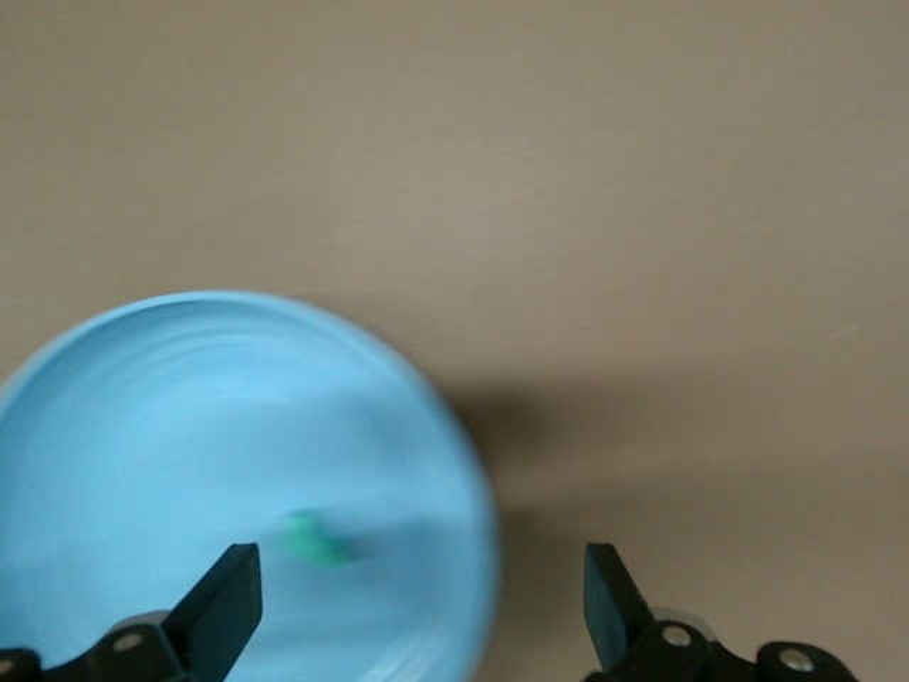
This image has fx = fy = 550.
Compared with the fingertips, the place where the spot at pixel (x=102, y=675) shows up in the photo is lower.
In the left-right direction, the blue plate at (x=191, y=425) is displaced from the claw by 10 centimeters left.
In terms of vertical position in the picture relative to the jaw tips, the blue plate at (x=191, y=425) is further up.
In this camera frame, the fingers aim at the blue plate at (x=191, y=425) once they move up.
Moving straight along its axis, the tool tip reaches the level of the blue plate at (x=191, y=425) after 6 centimeters.
